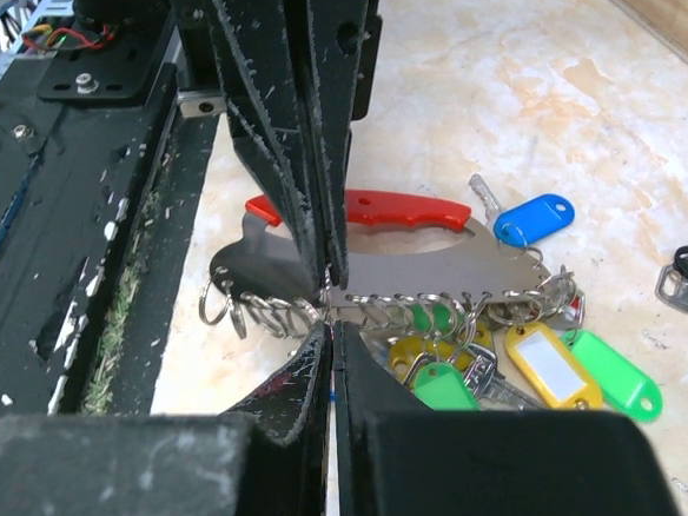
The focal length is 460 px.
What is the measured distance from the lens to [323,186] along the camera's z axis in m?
0.151

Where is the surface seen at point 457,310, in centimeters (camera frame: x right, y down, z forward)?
(4.5, 2.1, 18.2)

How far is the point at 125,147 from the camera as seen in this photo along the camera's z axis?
0.286 m

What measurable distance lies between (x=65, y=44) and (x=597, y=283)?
371 mm

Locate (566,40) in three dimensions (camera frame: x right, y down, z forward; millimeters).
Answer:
(160, -156, 332)

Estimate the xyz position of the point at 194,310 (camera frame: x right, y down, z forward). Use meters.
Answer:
(-0.073, 0.026, 0.227)

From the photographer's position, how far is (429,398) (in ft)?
0.624

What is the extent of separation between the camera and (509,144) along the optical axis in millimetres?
279

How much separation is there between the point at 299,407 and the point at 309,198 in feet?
0.271

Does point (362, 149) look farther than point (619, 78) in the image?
No

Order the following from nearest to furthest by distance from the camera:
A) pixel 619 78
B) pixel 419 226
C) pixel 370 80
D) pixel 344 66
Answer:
pixel 344 66, pixel 370 80, pixel 419 226, pixel 619 78

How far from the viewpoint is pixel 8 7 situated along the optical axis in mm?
365

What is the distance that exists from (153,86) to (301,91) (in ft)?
0.722

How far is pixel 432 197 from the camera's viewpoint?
0.849ft

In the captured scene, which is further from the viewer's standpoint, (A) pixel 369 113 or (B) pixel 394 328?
(A) pixel 369 113

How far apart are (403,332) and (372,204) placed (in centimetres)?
8.2

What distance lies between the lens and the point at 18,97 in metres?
0.307

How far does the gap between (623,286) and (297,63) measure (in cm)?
18.9

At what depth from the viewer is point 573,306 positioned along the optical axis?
0.215 meters

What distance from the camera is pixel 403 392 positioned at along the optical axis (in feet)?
0.289

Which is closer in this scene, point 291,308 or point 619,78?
point 291,308

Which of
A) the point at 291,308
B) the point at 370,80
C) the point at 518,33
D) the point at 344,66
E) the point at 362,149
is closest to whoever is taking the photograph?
the point at 344,66

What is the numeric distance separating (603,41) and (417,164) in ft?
0.601
